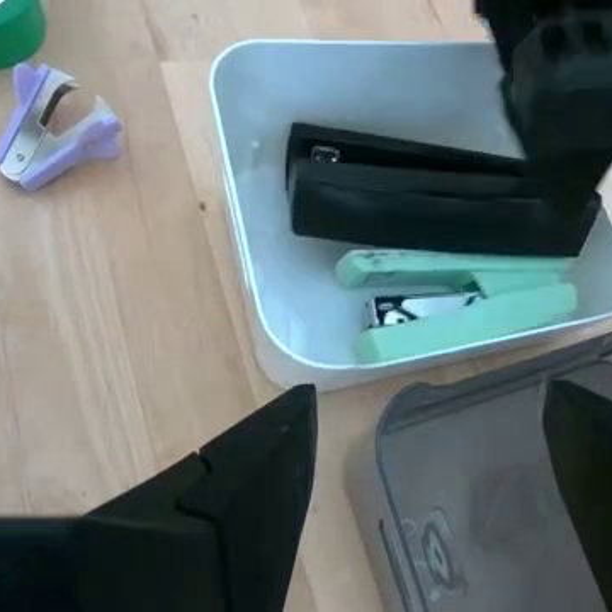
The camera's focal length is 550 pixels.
Assuming grippers parked at each side edge of the image and the closer one picks things up, will the right gripper pick up the green stapler at (459,298)?
A) no B) yes
=> B)
If this image were projected onto a thin screen and watched from behind the screen, would the green stapler at (459,298) appear to the left or right of the lilac staple remover at (38,130)?
A) left B) right
=> A)
To drag the black stapler at (424,192) away from the lilac staple remover at (38,130), should I pull it leftward in the picture?
A) no B) yes
=> A)
